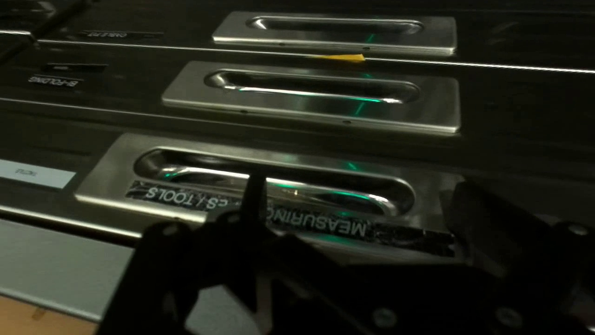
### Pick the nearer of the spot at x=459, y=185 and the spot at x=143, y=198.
The spot at x=459, y=185

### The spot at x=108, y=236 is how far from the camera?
Roughly 7.1 in

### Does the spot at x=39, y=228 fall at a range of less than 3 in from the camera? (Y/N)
N

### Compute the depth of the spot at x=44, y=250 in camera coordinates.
Roughly 6.7 in

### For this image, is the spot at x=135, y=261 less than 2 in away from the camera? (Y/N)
N

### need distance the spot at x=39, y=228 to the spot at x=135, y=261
Roughly 5.2 in

